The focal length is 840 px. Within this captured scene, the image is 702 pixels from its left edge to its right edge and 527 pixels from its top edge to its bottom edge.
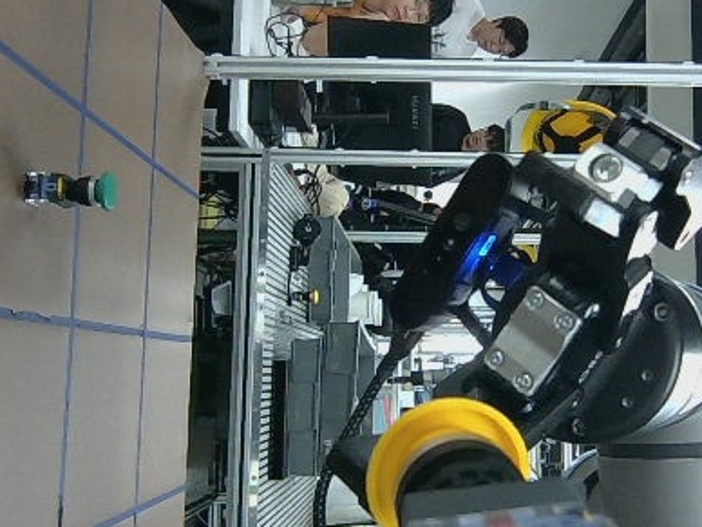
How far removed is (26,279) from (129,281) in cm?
28.7

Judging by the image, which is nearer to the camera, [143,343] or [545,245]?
[545,245]

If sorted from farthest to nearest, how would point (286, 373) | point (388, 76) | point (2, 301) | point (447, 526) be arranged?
1. point (286, 373)
2. point (388, 76)
3. point (2, 301)
4. point (447, 526)

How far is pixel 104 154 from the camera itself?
1.057 m

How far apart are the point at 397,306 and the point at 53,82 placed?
0.682 meters

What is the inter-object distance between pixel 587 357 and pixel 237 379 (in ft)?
5.977

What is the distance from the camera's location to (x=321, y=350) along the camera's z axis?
7.531 ft

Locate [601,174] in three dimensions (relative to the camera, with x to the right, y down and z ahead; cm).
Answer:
(7.0, -2.5, 23.0)

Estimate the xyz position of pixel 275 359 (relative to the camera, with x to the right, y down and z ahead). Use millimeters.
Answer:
(-197, 256, 2267)

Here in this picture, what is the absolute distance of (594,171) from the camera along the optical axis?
0.231 metres

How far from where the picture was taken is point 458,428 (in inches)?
7.57

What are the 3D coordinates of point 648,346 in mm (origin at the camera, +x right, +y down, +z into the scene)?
(111, 31, 302)

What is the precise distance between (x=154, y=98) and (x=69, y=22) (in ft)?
0.944

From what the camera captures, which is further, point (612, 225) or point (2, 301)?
point (2, 301)

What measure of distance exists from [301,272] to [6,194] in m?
1.784

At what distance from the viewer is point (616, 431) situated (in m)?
0.306

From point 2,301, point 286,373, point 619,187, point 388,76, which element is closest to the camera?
point 619,187

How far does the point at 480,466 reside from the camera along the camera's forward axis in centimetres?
18.0

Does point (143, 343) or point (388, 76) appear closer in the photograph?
point (143, 343)

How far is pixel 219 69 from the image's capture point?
4.843 ft

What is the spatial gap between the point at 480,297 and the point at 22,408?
24.83 inches

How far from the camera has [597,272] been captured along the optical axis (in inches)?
9.84

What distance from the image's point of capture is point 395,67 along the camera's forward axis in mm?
1446
